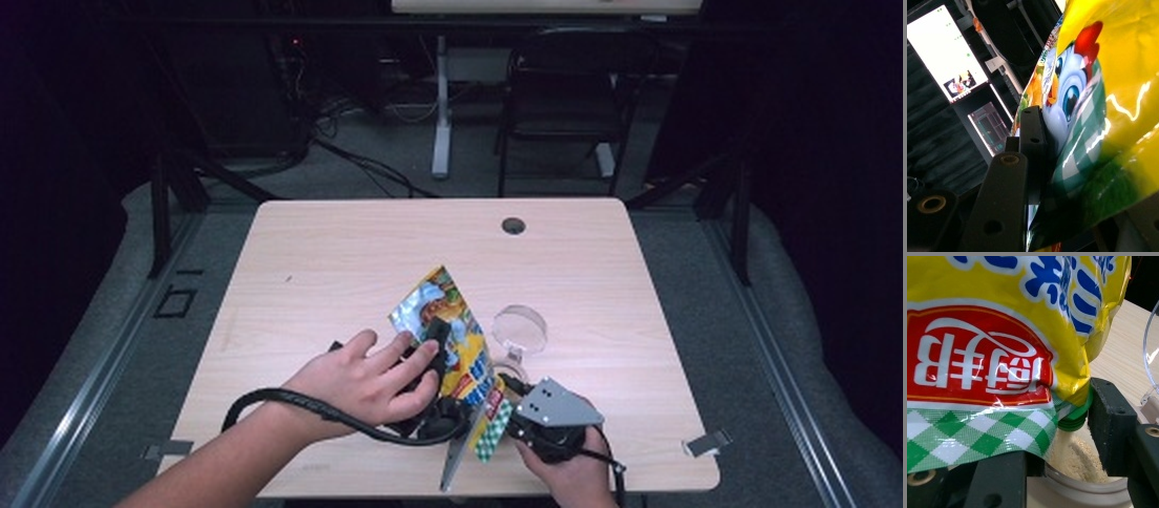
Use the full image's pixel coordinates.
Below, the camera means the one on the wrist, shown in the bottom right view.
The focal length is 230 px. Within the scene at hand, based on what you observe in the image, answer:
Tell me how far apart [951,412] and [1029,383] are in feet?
0.080

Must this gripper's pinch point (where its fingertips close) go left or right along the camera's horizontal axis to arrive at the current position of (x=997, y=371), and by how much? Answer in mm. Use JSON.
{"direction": "left", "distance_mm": 27}

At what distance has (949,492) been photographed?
5.9 cm

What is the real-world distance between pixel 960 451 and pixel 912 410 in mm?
17

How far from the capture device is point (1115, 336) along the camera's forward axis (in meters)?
0.395

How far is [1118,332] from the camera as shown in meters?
0.411

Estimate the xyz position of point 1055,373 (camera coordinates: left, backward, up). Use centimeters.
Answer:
(-0.8, -7.9, 0.3)

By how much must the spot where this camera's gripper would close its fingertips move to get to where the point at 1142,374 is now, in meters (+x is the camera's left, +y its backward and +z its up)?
(-0.143, -0.210, 0.018)

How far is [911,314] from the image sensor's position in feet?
0.187

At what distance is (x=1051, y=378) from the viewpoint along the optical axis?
0.253 ft

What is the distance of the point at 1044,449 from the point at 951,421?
29mm

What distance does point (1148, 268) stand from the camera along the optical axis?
73.82 inches

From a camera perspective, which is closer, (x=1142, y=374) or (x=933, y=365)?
(x=933, y=365)

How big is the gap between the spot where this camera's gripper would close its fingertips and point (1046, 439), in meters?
0.044

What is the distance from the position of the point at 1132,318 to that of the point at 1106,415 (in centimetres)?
45.7

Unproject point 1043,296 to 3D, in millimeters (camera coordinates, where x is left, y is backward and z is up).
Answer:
(-3, -66, 25)

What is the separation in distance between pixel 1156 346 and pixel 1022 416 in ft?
0.333

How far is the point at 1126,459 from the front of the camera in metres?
0.076

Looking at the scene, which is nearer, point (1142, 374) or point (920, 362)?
point (920, 362)

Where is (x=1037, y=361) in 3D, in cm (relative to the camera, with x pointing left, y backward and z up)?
(-0.2, -7.4, 0.7)

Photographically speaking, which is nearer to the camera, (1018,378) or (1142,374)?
(1018,378)

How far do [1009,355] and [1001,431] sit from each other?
0.91 inches

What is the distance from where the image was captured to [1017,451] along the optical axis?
6.4 centimetres

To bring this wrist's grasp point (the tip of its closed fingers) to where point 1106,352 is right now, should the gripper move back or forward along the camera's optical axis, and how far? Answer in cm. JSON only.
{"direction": "forward", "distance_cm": 24.1}

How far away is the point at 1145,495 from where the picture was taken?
6.5cm
